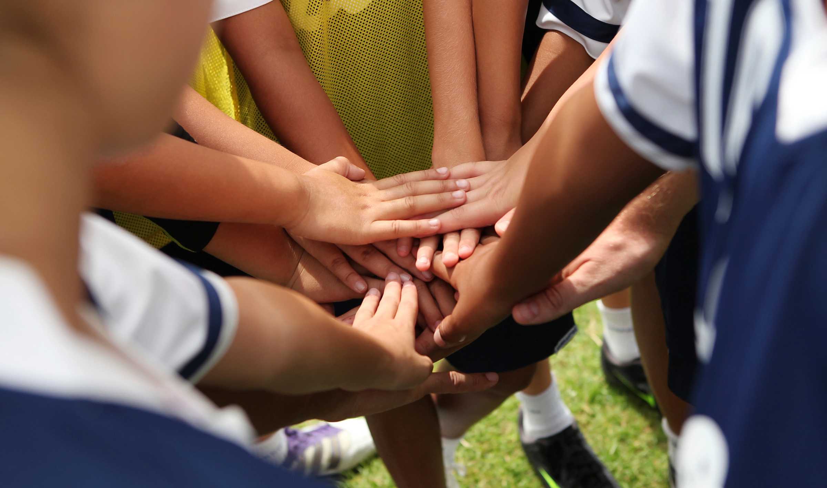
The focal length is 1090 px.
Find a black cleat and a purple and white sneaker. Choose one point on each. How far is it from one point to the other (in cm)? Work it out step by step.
Black cleat: pixel (627, 376), depth ≈ 173.4 cm
Purple and white sneaker: pixel (319, 447), depth ≈ 166.4 cm
Difference in the image plane ≈ 49.3 cm
Depth difference = 173.4 − 166.4 = 7.0 cm
Straight-line distance = √(difference in the image plane² + depth difference²) = √(49.3² + 7.0²) = 49.8 cm
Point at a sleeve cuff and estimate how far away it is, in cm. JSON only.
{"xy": [214, 326], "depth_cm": 91.1}
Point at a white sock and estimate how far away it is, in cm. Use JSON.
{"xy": [544, 414], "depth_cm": 164.1}
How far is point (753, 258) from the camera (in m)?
0.82
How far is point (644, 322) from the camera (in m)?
1.53
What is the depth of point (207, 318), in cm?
90.9
